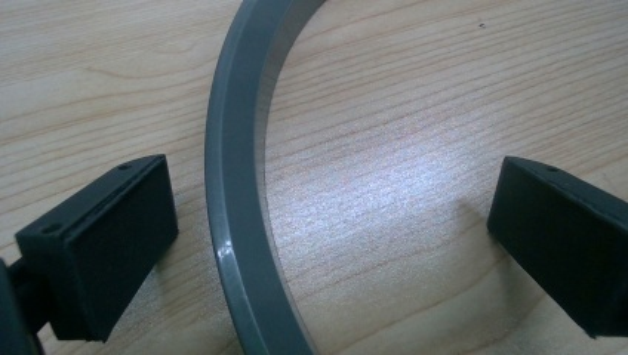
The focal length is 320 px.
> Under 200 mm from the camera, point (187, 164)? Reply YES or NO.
YES
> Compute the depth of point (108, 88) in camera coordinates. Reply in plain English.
Approximately 113 mm.
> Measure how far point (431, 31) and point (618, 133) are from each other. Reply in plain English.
It comes to 75 mm.
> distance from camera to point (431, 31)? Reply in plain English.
Looks like 127 mm.
